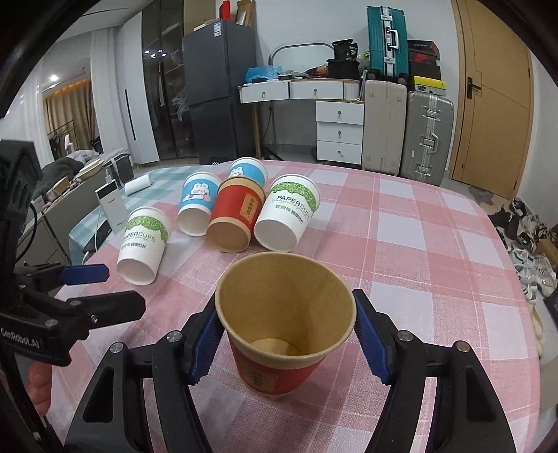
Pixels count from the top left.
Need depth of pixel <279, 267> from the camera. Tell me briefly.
The distance between the lens and pixel <279, 267> is 136 millimetres.

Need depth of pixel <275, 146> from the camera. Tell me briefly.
The distance between the lens and pixel <275, 146> is 2133 millimetres.

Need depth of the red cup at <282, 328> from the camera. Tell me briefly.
The distance between the lens and the red cup at <282, 328> is 155 millimetres.

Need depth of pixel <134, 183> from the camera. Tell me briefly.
The distance between the lens and pixel <134, 183> is 724 millimetres.

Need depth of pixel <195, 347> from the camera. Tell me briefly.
The distance between the lens and pixel <195, 347> is 71 millimetres.

